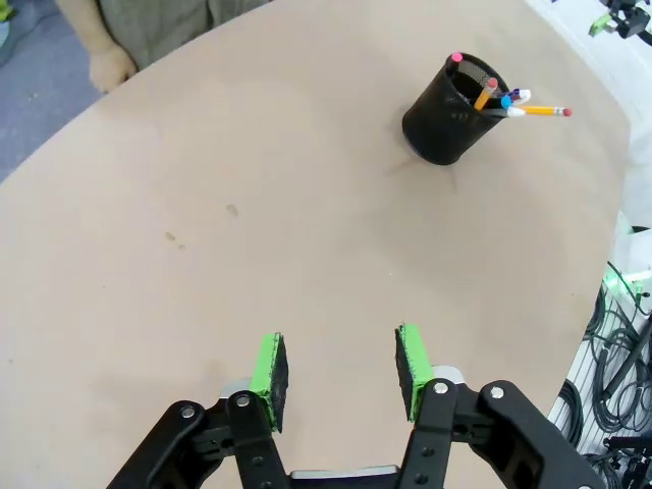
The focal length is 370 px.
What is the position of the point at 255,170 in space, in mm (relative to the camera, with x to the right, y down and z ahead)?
(-64, -72, 326)

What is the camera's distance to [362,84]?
1.278ft

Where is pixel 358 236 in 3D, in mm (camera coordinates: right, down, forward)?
(30, -12, 337)

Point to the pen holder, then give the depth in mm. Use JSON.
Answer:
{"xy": [445, 120], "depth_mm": 322}

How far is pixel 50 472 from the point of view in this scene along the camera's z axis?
20.6 centimetres

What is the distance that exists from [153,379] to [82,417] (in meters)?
0.074

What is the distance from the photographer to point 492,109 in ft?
0.969

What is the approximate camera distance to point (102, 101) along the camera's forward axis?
30.2 cm

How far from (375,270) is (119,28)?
498 mm

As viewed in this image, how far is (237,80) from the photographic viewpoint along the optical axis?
348mm

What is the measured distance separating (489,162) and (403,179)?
0.132 metres

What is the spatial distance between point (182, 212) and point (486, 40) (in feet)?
1.749

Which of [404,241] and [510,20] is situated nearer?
[404,241]

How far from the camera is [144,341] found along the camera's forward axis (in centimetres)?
26.3

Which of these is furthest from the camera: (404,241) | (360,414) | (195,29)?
(195,29)

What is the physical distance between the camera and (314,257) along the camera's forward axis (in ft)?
1.051

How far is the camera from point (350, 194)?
34.7 cm
